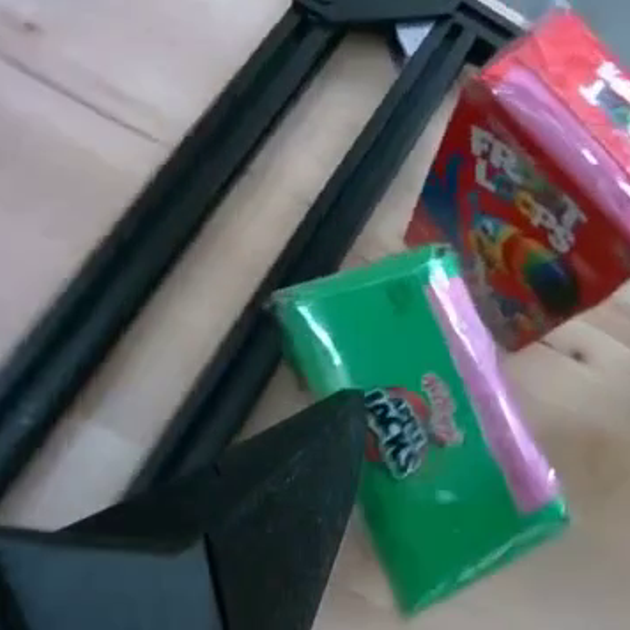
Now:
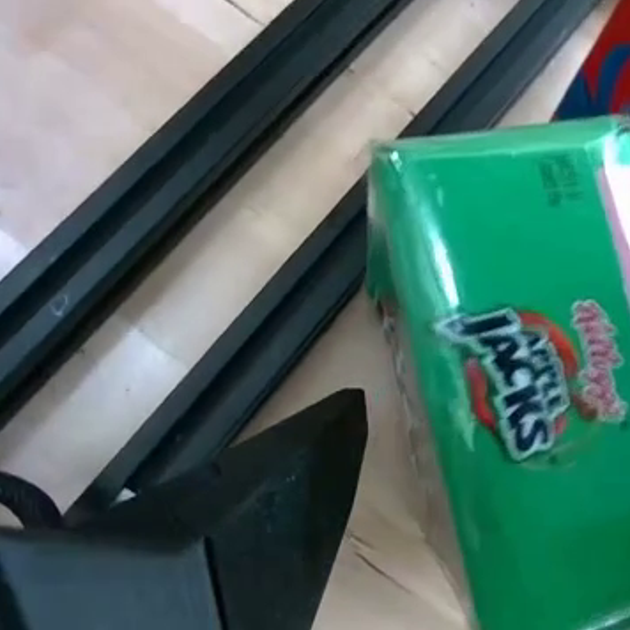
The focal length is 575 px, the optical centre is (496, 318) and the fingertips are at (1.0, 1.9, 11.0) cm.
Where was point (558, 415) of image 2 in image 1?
[421, 447]
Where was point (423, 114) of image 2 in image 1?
[318, 203]
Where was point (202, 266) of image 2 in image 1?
[144, 360]
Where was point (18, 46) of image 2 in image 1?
out of view
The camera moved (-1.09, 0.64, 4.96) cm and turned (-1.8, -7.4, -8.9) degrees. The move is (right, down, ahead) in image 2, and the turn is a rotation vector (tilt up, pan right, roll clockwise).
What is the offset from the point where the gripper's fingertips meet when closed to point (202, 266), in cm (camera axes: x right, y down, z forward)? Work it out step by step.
In image 1: (144, 360)
Lens distortion: small
With the camera's turn undone = (144, 360) rotated by (1.8, 7.4, 8.9) degrees = (238, 294)
Parallax in x = 238 - 202 = 36 px
Pixels from centre = 238 - 496 = -258 px
Depth = (focal length * move right - pixels from centre * move ahead) / parallax = (575 * (-1.09) - (-258) * 4.96) / 36 = (-626.75 - (-1279.68)) / 36 = 652.93 / 36 = 18.1 cm
Right of the camera = (x - centre x) * depth / focal length = (202 - 496) * 18.1 / 575 = -9.3 cm
Down from the camera = (y - centre y) * depth / focal length = (266 - 318) * 18.1 / 575 = -1.6 cm
From the fingertips = (right, down, depth) - fingertips = (-9.3, -1.6, 18.1) - (1.0, 1.9, 11.0) = (-10.3, -3.5, 7.1) cm
If I closed now, would that point be between the fingertips? no
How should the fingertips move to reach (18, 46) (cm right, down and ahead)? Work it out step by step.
In image 1: out of view, so can't triangulate
Depth by eye ≈ 17.9 cm
Right of the camera ≈ -15.1 cm
Down from the camera ≈ -8.6 cm
From the fingertips = (right, down, depth) - fingertips = (-15.1, -8.6, 17.9) - (1.0, 1.9, 11.0) = (-16.1, -10.5, 6.9) cm
If I closed now, would that point be between the fingertips? no
